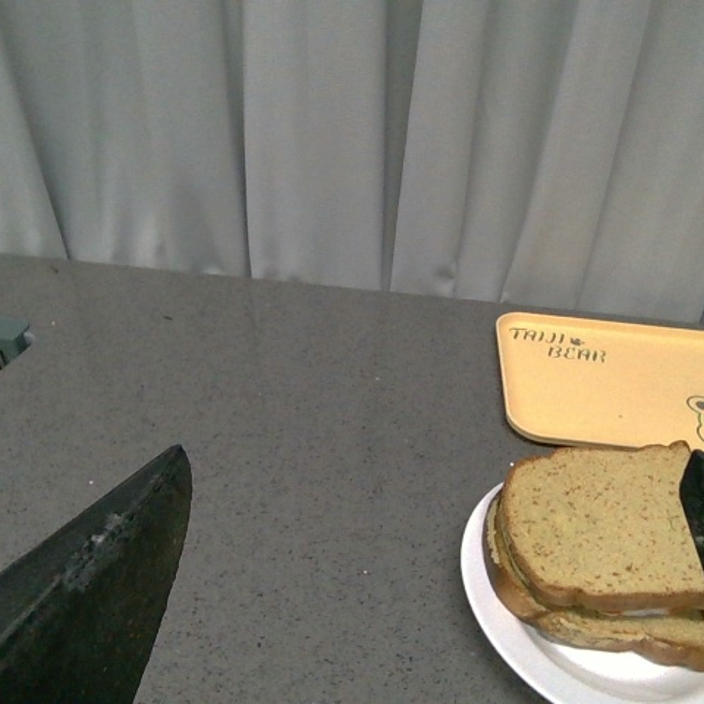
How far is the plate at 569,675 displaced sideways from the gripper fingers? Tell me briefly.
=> From here, 97 millimeters to the right.
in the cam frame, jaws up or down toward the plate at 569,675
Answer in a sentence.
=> Go down.
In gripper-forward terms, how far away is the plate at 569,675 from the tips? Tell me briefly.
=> About 114 millimeters.
